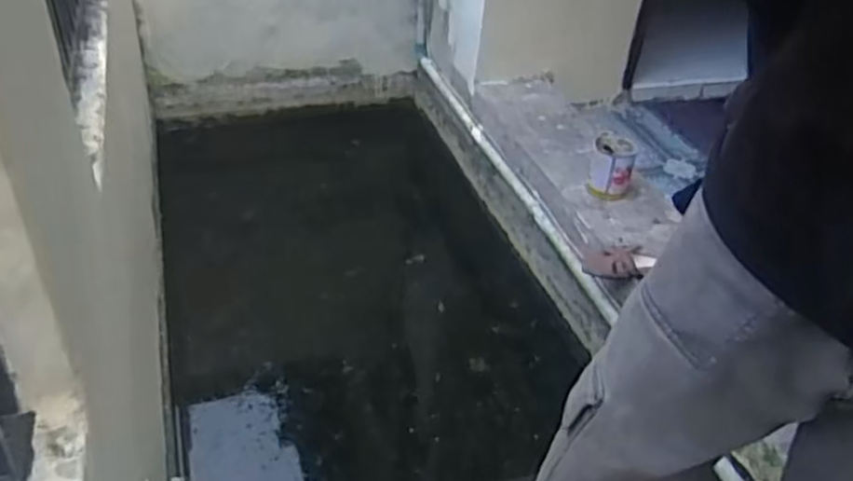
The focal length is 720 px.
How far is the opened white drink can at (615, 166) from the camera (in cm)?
174.5
